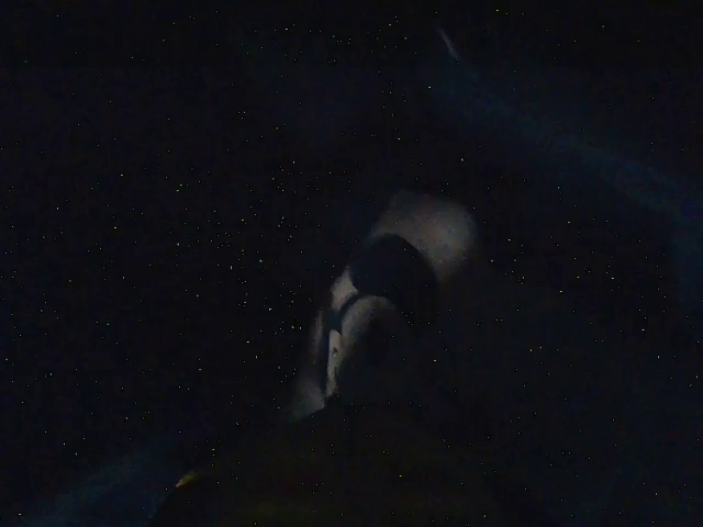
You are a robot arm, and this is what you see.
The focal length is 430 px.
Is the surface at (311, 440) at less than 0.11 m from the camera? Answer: yes
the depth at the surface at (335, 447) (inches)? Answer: The camera is 2.9 in from the surface at (335, 447).
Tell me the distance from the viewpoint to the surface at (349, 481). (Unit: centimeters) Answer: Maybe 6.3 cm.
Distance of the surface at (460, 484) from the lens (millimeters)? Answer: Its depth is about 62 mm.
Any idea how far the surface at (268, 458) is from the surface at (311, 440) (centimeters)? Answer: That's roughly 0.8 cm.
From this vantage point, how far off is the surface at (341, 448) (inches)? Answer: Looks like 2.8 in.
